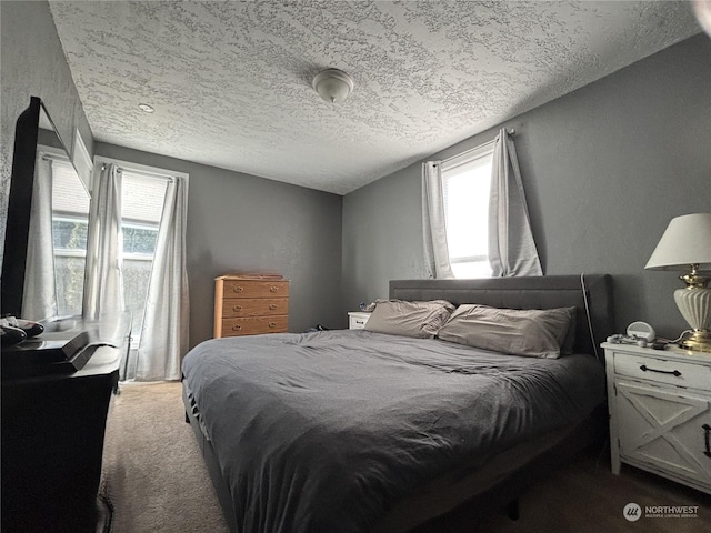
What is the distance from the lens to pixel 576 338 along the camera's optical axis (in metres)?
2.12

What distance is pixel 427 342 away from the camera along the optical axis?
2268 mm

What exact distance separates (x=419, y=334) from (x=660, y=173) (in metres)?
1.84

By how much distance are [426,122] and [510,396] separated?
7.81 ft

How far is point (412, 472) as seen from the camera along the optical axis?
2.72 ft

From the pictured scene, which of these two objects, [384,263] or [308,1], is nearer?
[308,1]

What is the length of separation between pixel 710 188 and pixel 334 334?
2.46m

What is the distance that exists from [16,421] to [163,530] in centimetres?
90

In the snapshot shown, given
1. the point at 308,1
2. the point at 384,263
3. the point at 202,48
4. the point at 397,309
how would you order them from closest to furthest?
the point at 308,1 → the point at 202,48 → the point at 397,309 → the point at 384,263

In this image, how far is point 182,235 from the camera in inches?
140

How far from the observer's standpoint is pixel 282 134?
120 inches

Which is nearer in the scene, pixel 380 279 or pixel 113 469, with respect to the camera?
pixel 113 469

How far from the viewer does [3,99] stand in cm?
119

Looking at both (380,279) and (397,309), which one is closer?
(397,309)

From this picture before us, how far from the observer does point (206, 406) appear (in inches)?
55.7

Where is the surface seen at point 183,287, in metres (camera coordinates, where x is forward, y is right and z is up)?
(3.54, -1.92, -0.23)

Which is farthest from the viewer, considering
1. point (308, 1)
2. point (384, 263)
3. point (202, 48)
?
point (384, 263)

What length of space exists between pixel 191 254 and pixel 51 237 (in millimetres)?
2253

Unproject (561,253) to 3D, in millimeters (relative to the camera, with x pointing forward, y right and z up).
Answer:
(2383, 1552, 96)

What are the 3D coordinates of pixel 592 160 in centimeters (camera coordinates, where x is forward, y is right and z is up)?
(224, 168, 75)

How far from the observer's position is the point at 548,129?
250cm

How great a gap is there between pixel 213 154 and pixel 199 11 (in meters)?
1.97

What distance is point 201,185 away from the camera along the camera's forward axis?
3.79 m
